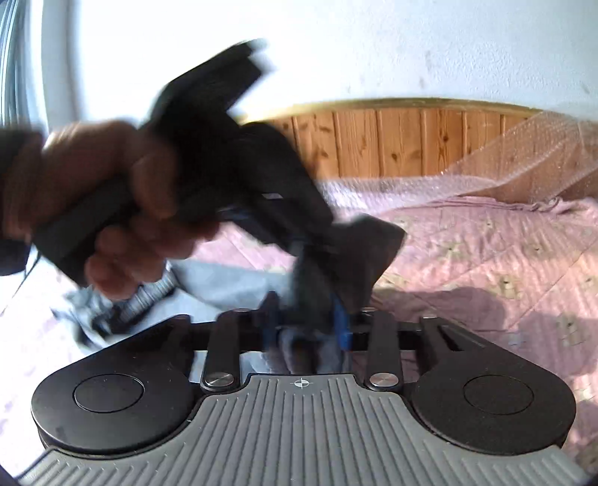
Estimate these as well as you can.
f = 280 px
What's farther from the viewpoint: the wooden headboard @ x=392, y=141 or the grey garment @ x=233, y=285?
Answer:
the wooden headboard
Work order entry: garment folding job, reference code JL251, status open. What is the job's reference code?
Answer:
JL251
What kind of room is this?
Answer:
It appears to be a bedroom, with a bed in front of a pale wall.
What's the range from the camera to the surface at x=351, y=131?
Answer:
approximately 52.7 cm
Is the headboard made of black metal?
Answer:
No, it's light brown wood.
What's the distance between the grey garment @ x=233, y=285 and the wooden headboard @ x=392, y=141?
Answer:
approximately 40.2 cm
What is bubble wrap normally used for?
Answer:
It is used to cushion and protect items during packing or shipping.
